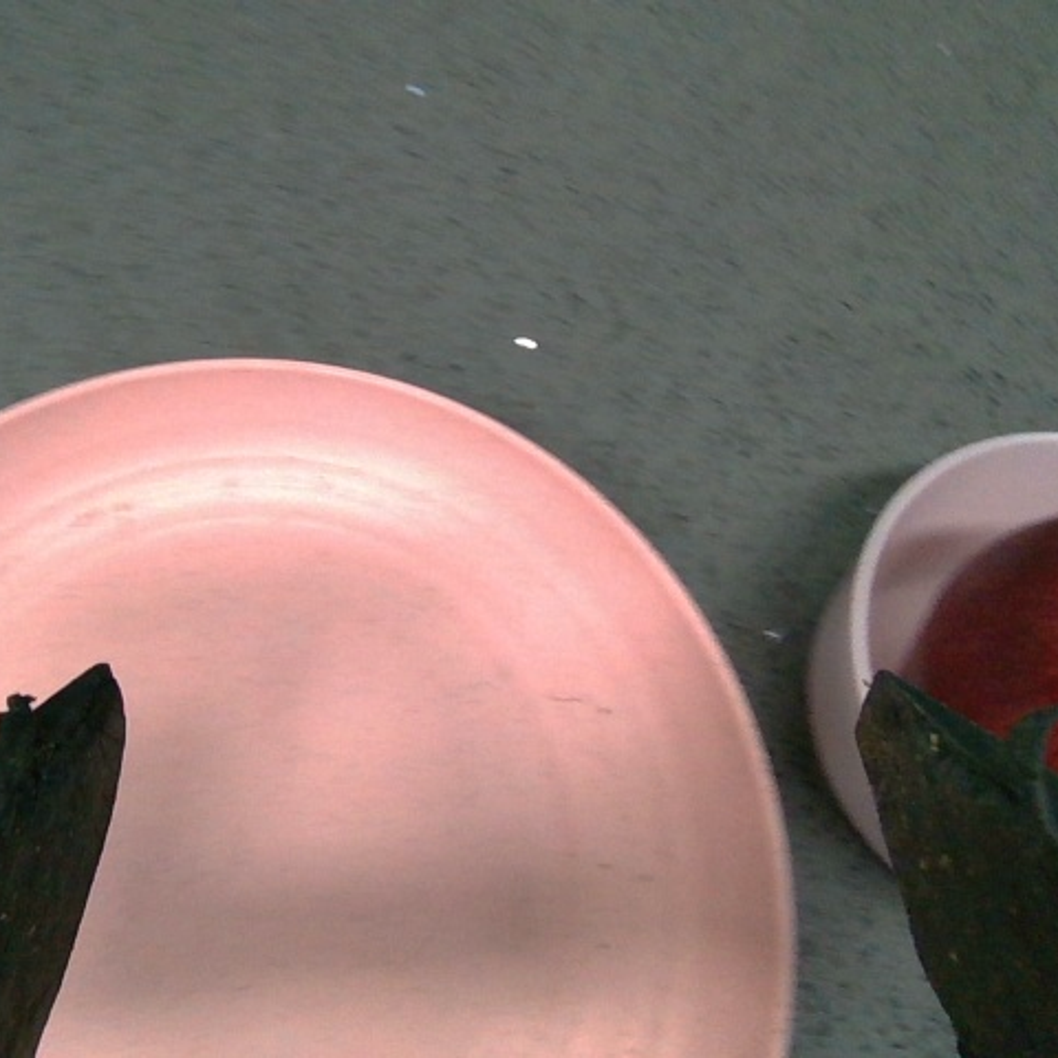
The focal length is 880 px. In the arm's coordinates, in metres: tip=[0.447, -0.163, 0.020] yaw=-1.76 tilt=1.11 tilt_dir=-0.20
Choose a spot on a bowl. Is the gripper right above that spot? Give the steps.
Bowl: pixel (999, 486)
Spot straight below the gripper: (422, 898)
Offset right in the picture: about 0.140 m
Offset up in the picture: about 0.092 m
Picture right, in the arm's axes = (cos(yaw), sin(yaw)) = (cos(-1.76), sin(-1.76)) = (-0.188, -0.982)
Picture up, in the arm's axes = (-sin(yaw), cos(yaw)) = (0.982, -0.188)
Move = offset right * picture right + offset up * picture up = 0.140 * (-0.188, -0.982) + 0.092 * (0.982, -0.188) = (0.064, -0.155) m
New position = tip + move = (0.447, -0.163) + (0.064, -0.155) = (0.511, -0.318) m
Length of the move = sqrt(0.064^2 + (-0.155)^2) = 0.168 m
Lined up (within 0.02 m)? 0.168 >= 0.02, so no
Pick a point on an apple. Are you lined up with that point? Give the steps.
Apple: pixel (1012, 640)
Spot straight below the gripper: (422, 898)
Offset right in the picture: about 0.113 m
Offset up in the picture: about 0.040 m
Picture right, in the arm's axes = (cos(yaw), sin(yaw)) = (cos(-1.76), sin(-1.76)) = (-0.188, -0.982)
Picture up, in the arm's axes = (-sin(yaw), cos(yaw)) = (0.982, -0.188)
Move = offset right * picture right + offset up * picture up = 0.113 * (-0.188, -0.982) + 0.040 * (0.982, -0.188) = (0.018, -0.118) m
New position = tip + move = (0.447, -0.163) + (0.018, -0.118) = (0.465, -0.281) m
Length of the move = sqrt(0.018^2 + (-0.118)^2) = 0.119 m
Lined up (within 0.02 m)? 0.119 >= 0.02, so no
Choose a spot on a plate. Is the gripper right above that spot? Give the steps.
Plate: pixel (450, 805)
Spot straight below the gripper: (422, 898)
Offset right in the picture: about 0.006 m
Offset up in the picture: about 0.020 m
Picture right, in the arm's axes = (cos(yaw), sin(yaw)) = (cos(-1.76), sin(-1.76)) = (-0.188, -0.982)
Picture up, in the arm's axes = (-sin(yaw), cos(yaw)) = (0.982, -0.188)
Move = offset right * picture right + offset up * picture up = 0.006 * (-0.188, -0.982) + 0.020 * (0.982, -0.188) = (0.019, -0.010) m
New position = tip + move = (0.447, -0.163) + (0.019, -0.010) = (0.466, -0.173) m
Length of the move = sqrt(0.019^2 + (-0.010)^2) = 0.021 m
Lined up (within 0.02 m)? 0.021 >= 0.02, so no
